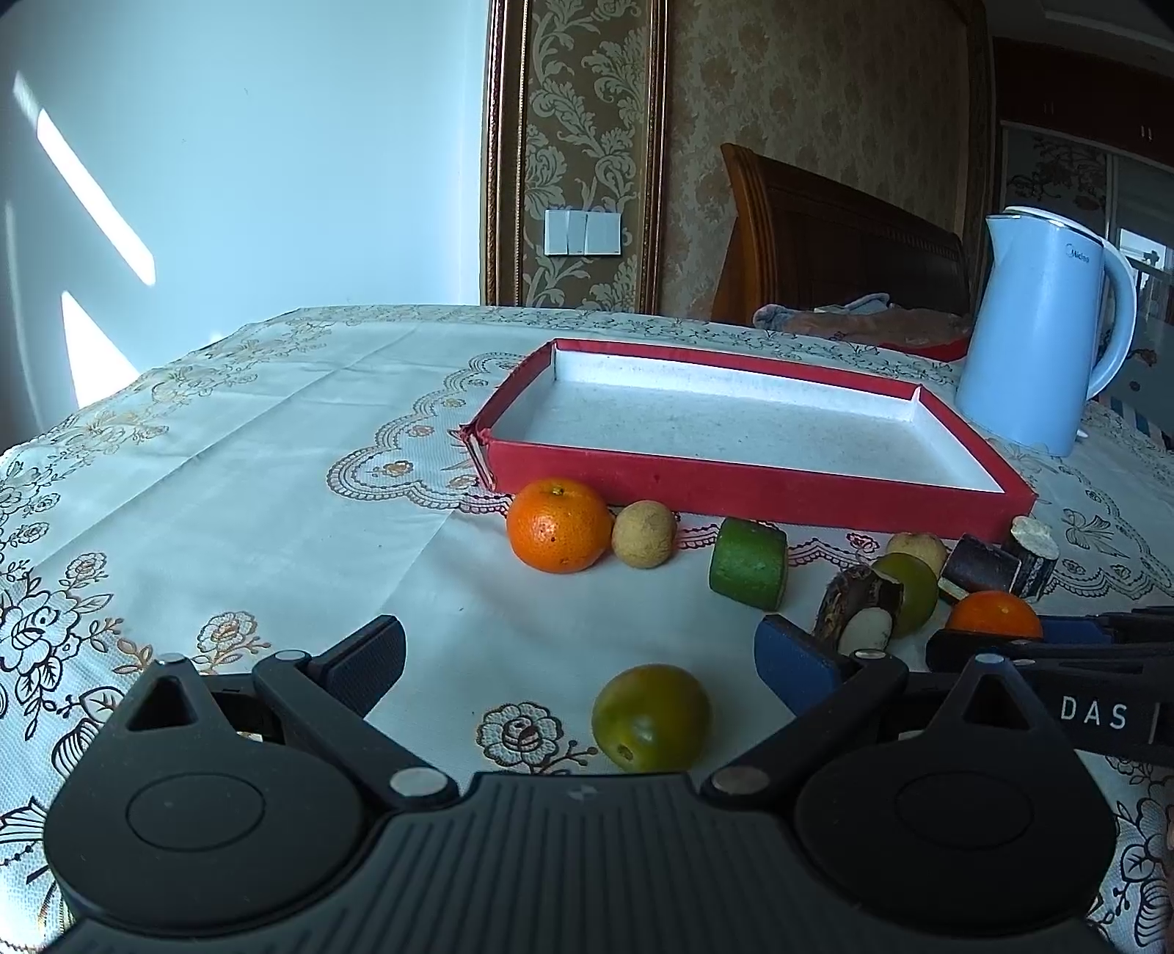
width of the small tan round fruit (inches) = 1.0
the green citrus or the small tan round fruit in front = green citrus
